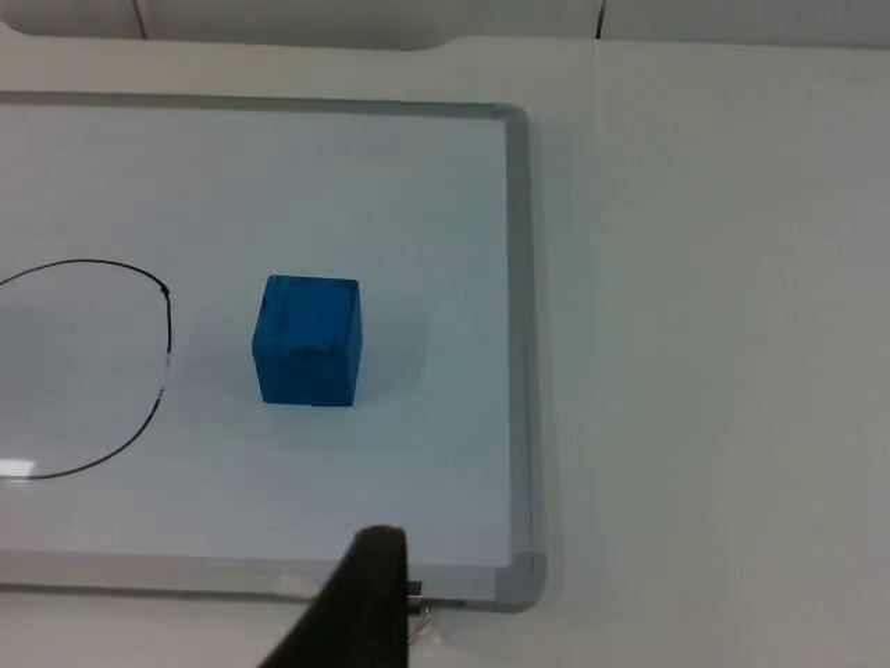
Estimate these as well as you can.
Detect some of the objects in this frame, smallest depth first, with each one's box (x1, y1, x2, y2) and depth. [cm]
- blue cube: [252, 276, 363, 406], 42.5 cm
- whiteboard: [0, 96, 544, 605], 47.4 cm

